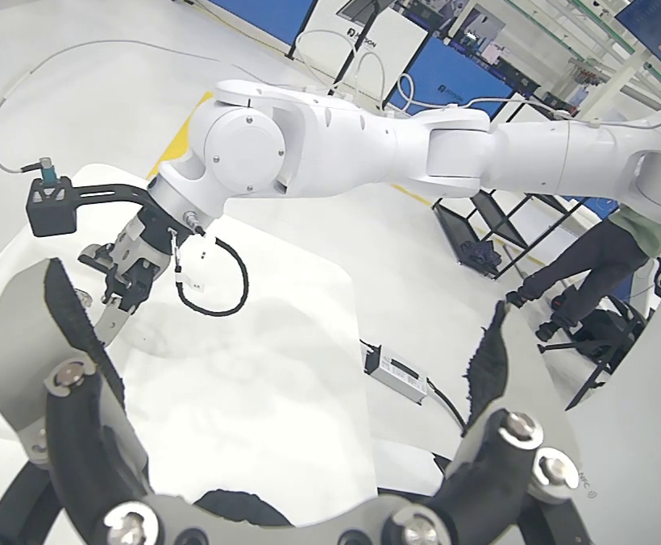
| lens-to-spot at pixel 387,35 distance | 441 cm. |
| lens-to-spot at pixel 133,81 distance | 235 cm. |
| lens-to-spot at pixel 562,248 distance | 401 cm. |
| lens-to-spot at pixel 305,366 distance | 63 cm. |
| lens-to-spot at pixel 253,297 distance | 68 cm. |
| lens-to-spot at pixel 359,476 distance | 55 cm. |
